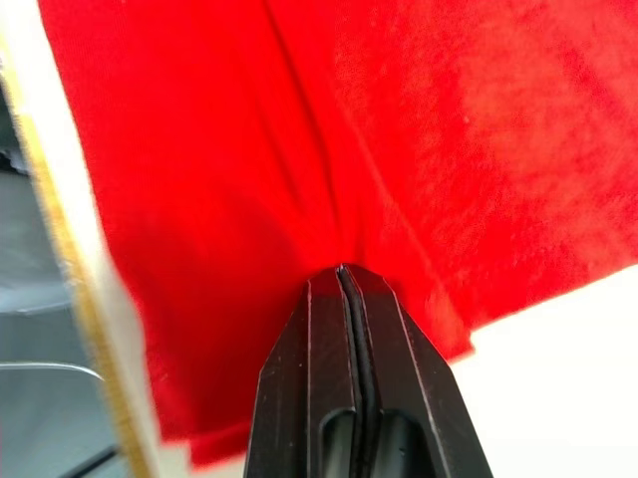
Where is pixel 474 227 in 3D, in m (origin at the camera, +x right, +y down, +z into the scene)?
(0.039, -0.002, 0.099)

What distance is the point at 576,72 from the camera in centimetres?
11.5

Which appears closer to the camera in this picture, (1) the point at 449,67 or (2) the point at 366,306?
(2) the point at 366,306

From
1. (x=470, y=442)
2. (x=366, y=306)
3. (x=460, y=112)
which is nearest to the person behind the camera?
(x=470, y=442)

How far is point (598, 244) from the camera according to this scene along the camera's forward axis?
0.104 m

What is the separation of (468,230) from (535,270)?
0.068 ft

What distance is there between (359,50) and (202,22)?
4.1 cm

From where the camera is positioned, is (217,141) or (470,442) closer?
(470,442)

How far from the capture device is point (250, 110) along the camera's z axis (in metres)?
0.098

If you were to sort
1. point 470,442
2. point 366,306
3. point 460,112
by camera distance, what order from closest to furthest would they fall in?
point 470,442 → point 366,306 → point 460,112

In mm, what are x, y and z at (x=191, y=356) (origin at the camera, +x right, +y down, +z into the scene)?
(-28, 26, 86)

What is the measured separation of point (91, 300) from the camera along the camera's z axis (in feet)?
0.290

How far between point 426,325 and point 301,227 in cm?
3.8

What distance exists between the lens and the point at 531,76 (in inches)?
4.46

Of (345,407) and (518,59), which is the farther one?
(518,59)

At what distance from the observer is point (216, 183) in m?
0.094

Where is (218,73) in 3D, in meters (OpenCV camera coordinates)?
(-0.026, -0.042, 0.099)

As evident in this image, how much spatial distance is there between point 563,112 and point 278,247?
0.092 meters

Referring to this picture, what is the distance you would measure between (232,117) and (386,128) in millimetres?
39

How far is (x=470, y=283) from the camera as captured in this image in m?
0.097

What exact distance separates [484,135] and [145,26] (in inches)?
3.69

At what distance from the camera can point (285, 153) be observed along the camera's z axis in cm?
9.7

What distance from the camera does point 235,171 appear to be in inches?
3.74
